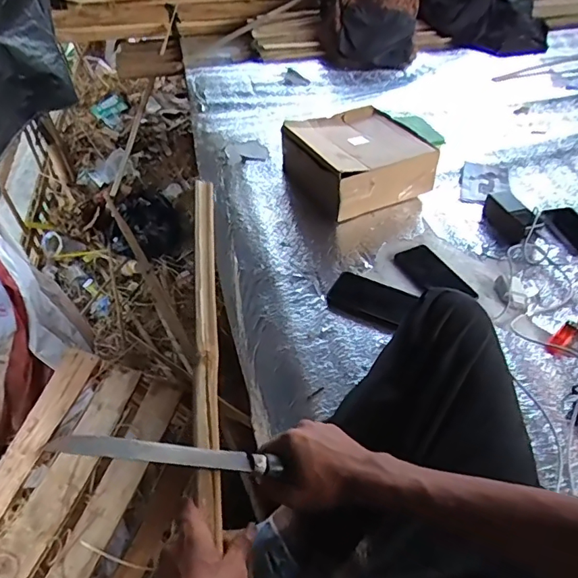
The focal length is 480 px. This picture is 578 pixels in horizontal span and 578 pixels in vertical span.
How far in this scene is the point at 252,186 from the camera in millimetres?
1066

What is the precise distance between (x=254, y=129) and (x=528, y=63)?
0.877 metres

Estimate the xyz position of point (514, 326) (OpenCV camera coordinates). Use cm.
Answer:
(36.6, 6.1, 77.9)

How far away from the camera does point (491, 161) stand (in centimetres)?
116.6

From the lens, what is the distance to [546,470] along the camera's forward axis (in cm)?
61.5

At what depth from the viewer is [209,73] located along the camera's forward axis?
1.475m

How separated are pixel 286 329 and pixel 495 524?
0.452 m

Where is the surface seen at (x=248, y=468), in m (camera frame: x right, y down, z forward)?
(-0.038, 0.169, 0.452)

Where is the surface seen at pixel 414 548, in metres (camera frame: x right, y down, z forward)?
(0.121, 0.249, 0.461)

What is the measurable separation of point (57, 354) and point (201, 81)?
885 millimetres

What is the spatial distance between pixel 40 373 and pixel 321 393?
76.9 cm

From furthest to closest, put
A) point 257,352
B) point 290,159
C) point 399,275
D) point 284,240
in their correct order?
1. point 290,159
2. point 284,240
3. point 399,275
4. point 257,352

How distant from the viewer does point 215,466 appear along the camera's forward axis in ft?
1.442

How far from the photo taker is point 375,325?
2.574 feet

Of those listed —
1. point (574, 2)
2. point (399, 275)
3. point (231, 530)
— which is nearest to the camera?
point (231, 530)

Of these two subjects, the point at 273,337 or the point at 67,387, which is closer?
the point at 273,337

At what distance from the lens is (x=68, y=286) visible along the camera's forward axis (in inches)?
64.03

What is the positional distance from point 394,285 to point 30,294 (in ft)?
2.706

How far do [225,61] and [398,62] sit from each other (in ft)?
1.848

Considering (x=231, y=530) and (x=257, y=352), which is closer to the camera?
(x=231, y=530)

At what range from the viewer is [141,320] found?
1487mm

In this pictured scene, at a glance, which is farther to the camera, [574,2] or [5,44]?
[574,2]

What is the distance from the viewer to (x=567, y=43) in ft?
5.088
